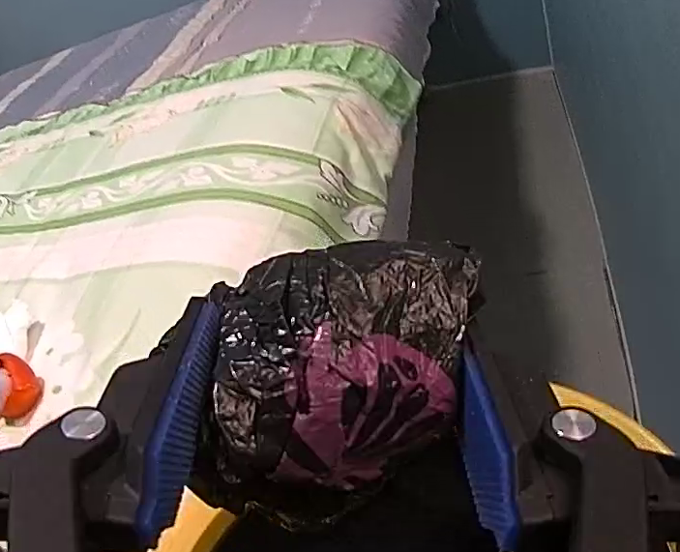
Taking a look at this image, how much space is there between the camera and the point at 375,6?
3.577ft

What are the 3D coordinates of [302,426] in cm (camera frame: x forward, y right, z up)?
(9.9, -0.6, -2.6)

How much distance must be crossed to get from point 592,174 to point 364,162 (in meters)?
0.70

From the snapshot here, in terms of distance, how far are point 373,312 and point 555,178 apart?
129.3 cm

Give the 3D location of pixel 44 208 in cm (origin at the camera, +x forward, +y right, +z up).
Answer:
(73.8, -40.3, 7.9)

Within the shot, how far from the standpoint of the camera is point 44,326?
1.704 ft

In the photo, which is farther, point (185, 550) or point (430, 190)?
point (430, 190)

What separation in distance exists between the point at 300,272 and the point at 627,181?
2.523 ft

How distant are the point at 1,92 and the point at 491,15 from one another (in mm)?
1613

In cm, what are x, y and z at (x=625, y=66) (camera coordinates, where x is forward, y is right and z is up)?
(62.4, 34.7, 23.8)

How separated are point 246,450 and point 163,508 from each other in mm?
26

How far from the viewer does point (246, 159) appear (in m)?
0.62

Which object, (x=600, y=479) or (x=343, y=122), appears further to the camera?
(x=343, y=122)

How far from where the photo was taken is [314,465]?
0.10 metres

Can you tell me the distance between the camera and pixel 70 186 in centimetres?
75.2

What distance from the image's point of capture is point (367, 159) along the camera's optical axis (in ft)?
2.20

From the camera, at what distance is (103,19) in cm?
181.8

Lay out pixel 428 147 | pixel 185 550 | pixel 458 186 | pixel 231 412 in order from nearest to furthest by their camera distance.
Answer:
pixel 231 412 → pixel 185 550 → pixel 458 186 → pixel 428 147

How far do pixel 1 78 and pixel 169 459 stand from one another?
7.582 feet

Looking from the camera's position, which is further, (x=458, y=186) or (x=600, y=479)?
(x=458, y=186)

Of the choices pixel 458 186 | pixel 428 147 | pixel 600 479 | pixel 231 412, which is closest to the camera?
pixel 600 479

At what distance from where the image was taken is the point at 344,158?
2.140ft

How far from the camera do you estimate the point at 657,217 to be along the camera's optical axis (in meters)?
0.58
